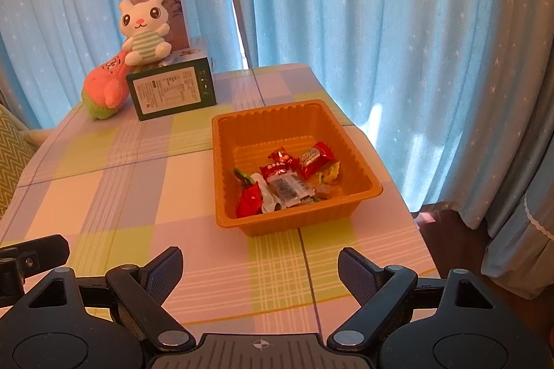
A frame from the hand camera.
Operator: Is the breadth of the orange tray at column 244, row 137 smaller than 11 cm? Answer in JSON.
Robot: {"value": false}
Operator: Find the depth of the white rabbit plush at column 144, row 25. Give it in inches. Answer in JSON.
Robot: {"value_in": 23.2}
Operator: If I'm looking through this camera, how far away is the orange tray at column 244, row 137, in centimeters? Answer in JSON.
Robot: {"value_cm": 56.3}
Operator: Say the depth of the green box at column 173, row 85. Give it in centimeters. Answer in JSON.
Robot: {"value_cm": 66.1}
